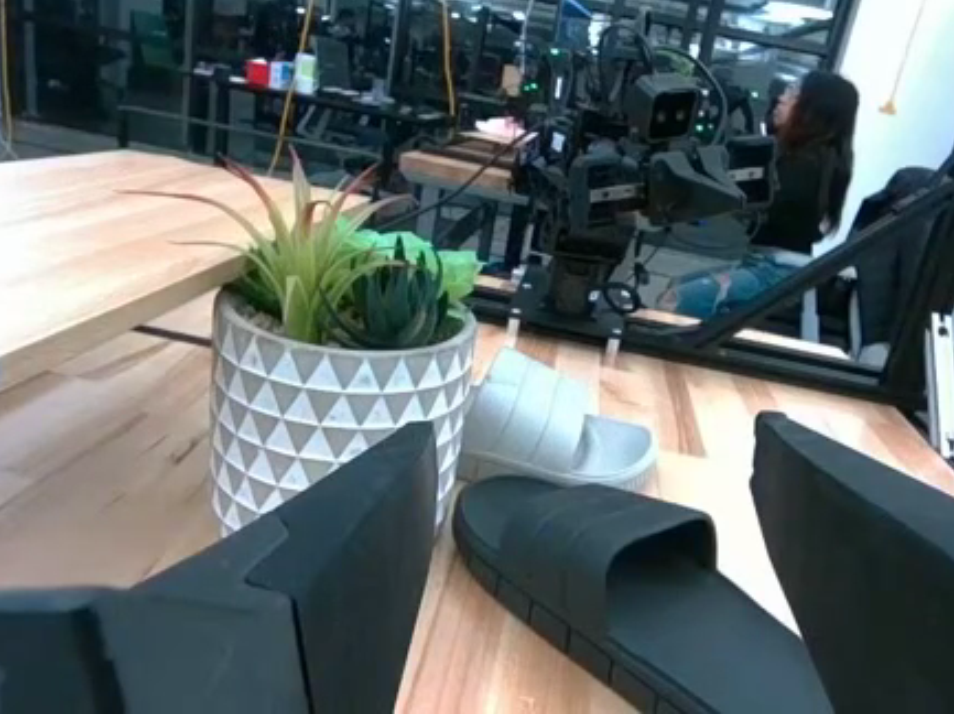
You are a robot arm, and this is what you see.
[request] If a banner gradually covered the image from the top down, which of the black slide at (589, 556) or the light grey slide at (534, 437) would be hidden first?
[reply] The light grey slide.
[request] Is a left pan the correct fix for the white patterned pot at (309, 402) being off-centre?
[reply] Yes.
